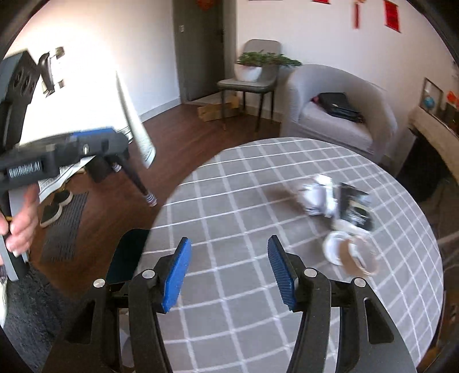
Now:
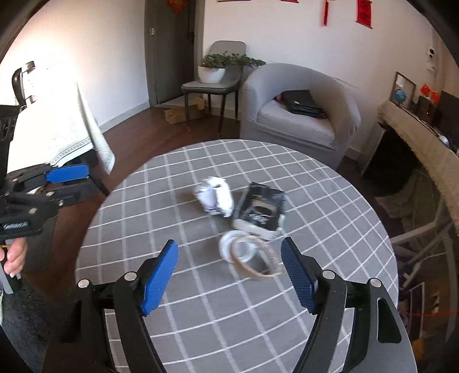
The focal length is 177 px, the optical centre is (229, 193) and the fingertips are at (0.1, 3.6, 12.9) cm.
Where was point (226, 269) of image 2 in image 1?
[332, 271]
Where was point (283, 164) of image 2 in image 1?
[353, 166]
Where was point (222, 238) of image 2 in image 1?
[326, 239]
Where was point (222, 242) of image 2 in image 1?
[326, 243]
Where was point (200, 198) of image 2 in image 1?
[305, 196]
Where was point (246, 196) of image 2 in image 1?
[340, 196]
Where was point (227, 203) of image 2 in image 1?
[332, 203]
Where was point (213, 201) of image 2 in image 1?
[319, 201]
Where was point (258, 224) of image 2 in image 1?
[357, 224]
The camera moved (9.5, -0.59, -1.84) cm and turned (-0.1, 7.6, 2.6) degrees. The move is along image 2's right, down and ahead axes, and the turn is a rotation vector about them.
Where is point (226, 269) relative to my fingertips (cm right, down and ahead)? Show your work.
Match in image 1: (332, 271)
Lens distortion: too large to triangulate
Depth ≈ 18.3 cm
Right of the camera ≈ -0.3 cm
Down from the camera ≈ 8.5 cm
From the fingertips = (right, down, depth) − fingertips = (-0.3, 8.5, 18.3) − (0.1, 3.6, 12.9) = (-0.4, 4.9, 5.4) cm
Between the fingers? no
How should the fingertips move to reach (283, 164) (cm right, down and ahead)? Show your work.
Match in image 1: (353, 166)
Lens distortion: too large to triangulate
Depth ≈ 32.5 cm
Right of the camera ≈ 10.5 cm
Down from the camera ≈ -5.6 cm
From the fingertips = (right, down, depth) − fingertips = (10.5, -5.6, 32.5) − (0.1, 3.6, 12.9) = (10.4, -9.2, 19.6) cm
Between the fingers? no
